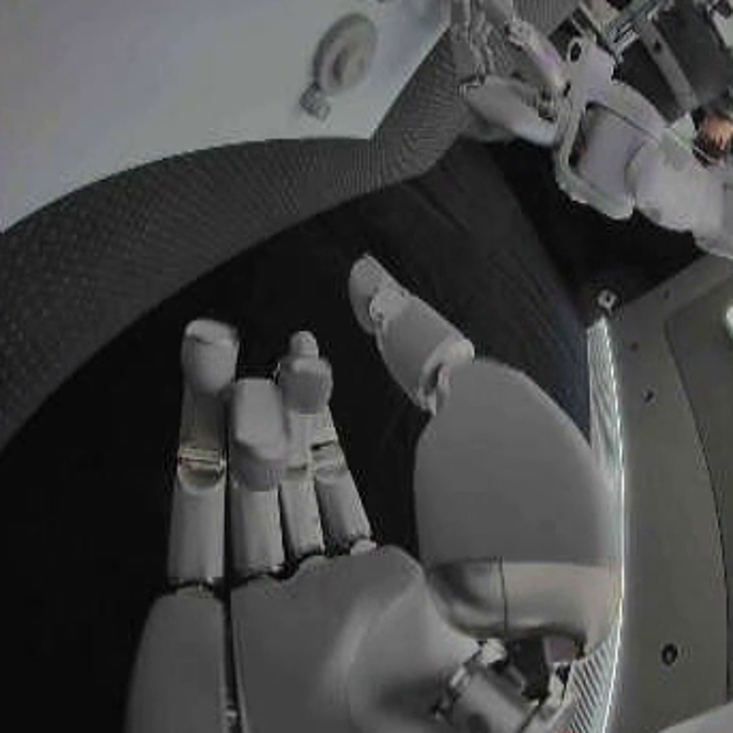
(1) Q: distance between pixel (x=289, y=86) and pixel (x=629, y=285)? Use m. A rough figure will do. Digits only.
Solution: 3.3
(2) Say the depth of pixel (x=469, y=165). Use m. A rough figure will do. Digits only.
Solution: 1.8
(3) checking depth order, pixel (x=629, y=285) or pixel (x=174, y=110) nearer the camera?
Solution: pixel (x=174, y=110)
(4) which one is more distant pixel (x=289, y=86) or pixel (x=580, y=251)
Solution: pixel (x=580, y=251)
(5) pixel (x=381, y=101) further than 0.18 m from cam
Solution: yes
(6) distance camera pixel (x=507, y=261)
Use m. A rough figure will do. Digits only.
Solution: 1.7
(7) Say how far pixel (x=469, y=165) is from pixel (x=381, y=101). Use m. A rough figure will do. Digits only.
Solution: 1.9
